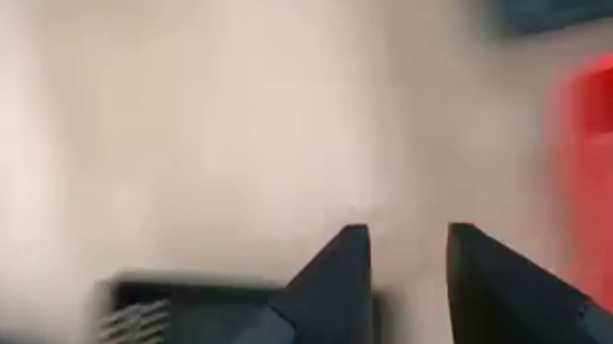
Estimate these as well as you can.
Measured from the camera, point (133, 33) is 408 millimeters away.
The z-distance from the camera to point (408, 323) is 358 millimeters.
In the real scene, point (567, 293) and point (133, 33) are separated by 377 millimeters, point to point.
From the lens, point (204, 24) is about 401 millimeters away.
